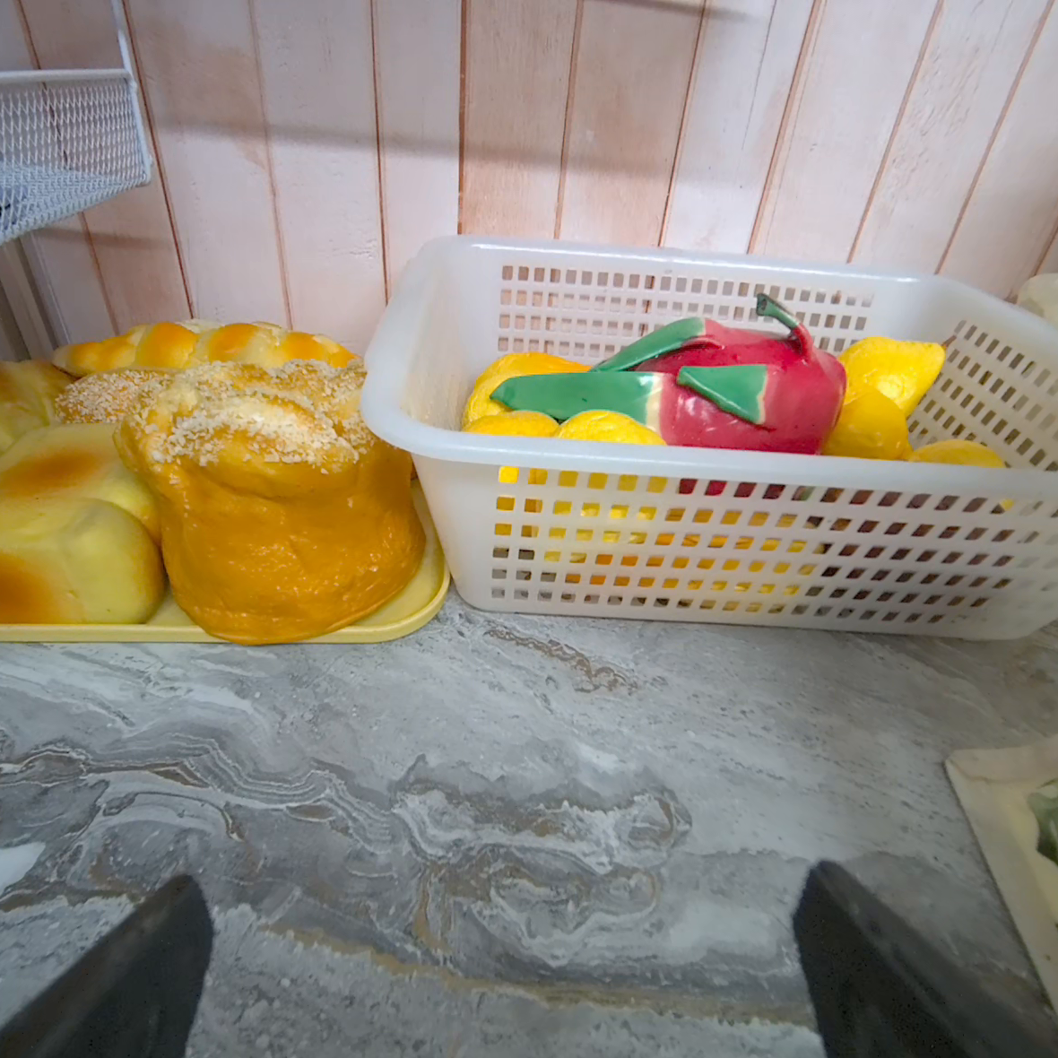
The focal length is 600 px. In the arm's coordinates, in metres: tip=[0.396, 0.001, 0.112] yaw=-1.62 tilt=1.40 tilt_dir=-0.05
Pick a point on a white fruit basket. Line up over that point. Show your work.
White fruit basket: at (822, 559)
Spot straight below the gripper: below the picture
Gap right in the picture: about 0.132 m
Gap up in the picture: about 0.146 m
Picture right, in the arm's axes = (cos(yaw), sin(yaw)) = (cos(-1.62), sin(-1.62)) = (-0.049, -0.999)
Picture up, in the arm's axes = (-sin(yaw), cos(yaw)) = (0.999, -0.049)
Move = gap right * picture right + gap up * picture up = 0.132 * (-0.049, -0.999) + 0.146 * (0.999, -0.049) = (0.139, -0.139) m
New position = tip + move = (0.396, 0.001) + (0.139, -0.139) = (0.535, -0.138) m
Length of the move = sqrt(0.139^2 + (-0.139)^2) = 0.197 m
Lined up already (within 0.02 m)? 0.197 >= 0.02, so no
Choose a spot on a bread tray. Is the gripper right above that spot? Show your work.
Bread tray: at (78, 628)
Spot straight below the gripper: below the picture
Gap right in the picture: about -0.167 m
Gap up in the picture: about 0.137 m
Picture right, in the arm's axes = (cos(yaw), sin(yaw)) = (cos(-1.62), sin(-1.62)) = (-0.049, -0.999)
Picture up, in the arm's axes = (-sin(yaw), cos(yaw)) = (0.999, -0.049)
Move = gap right * picture right + gap up * picture up = -0.167 * (-0.049, -0.999) + 0.137 * (0.999, -0.049) = (0.145, 0.160) m
New position = tip + move = (0.396, 0.001) + (0.145, 0.160) = (0.541, 0.161) m
Length of the move = sqrt(0.145^2 + 0.160^2) = 0.216 m
Lined up (within 0.02 m)? 0.216 >= 0.02, so no
